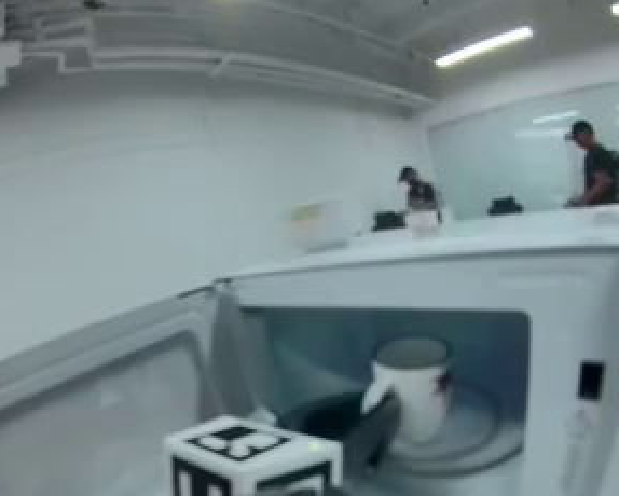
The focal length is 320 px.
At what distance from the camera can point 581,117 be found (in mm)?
3705

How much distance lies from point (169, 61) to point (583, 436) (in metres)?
3.44

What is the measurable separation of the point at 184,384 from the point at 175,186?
3.06 meters

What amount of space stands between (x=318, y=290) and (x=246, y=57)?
3380 mm

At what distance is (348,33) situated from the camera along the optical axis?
404.6 centimetres

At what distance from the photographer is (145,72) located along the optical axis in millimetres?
3010

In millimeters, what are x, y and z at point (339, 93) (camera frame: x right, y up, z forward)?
(405, 2154, 4510)

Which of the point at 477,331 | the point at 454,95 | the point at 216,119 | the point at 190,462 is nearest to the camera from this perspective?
the point at 190,462

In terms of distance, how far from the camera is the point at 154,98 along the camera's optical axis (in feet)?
9.97

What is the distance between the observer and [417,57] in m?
4.05

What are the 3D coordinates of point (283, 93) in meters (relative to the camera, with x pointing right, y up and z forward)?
(-0.310, 1.878, 3.941)

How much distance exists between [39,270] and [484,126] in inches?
233.30

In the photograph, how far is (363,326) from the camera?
0.50 m

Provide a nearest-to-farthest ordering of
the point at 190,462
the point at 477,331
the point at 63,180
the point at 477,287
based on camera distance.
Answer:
the point at 190,462 → the point at 477,287 → the point at 477,331 → the point at 63,180

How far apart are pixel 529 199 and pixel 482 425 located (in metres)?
5.21

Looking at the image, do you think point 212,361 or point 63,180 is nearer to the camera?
point 212,361

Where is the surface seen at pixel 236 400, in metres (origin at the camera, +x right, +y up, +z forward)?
(-0.084, -0.166, 0.329)

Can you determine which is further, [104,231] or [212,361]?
[104,231]

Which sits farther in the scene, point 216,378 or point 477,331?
point 477,331

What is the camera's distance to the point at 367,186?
4560 mm

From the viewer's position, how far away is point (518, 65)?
168.57 inches

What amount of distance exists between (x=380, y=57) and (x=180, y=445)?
5.57 m

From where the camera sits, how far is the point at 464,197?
17.121 ft
